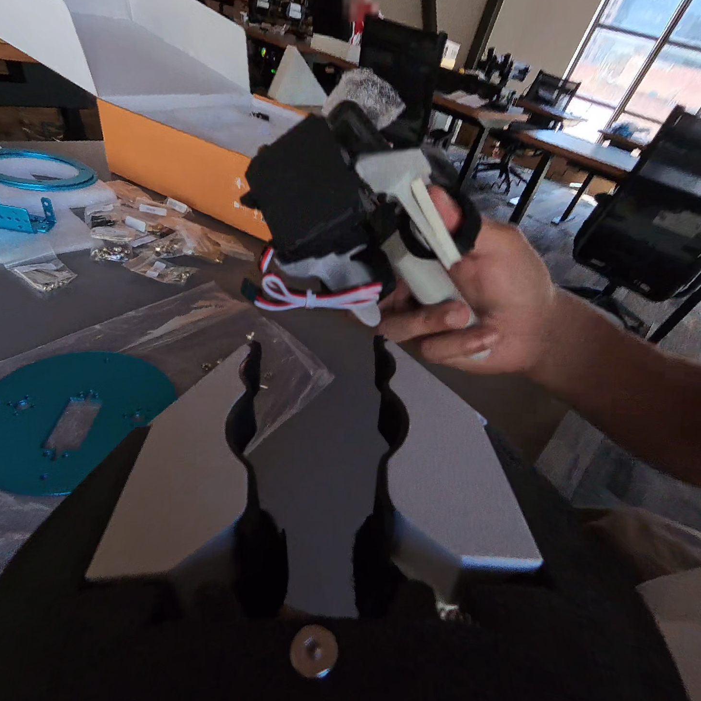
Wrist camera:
> What's the distance from my viewpoint to the point at (308, 363), in m? No need to be exact. Answer in a sentence.
The camera is 0.34 metres from the point at (308, 363).
> What's the distance from my viewpoint to the point at (75, 147), in m? No need to be exact. Answer in a sentence.
The camera is 0.57 metres from the point at (75, 147).
> What's the distance from my viewpoint to the point at (515, 145), in m? No need to be exact. Answer in a sentence.
The camera is 4.02 metres from the point at (515, 145).
> What's the distance from my viewpoint to the point at (536, 497), in m? No need to be exact. Answer in a sentence.
The camera is 0.08 metres from the point at (536, 497).
> What's the distance from my viewpoint to the point at (647, 486), in m? No need to be exact. Answer in a sentence.
The camera is 1.43 metres from the point at (647, 486).
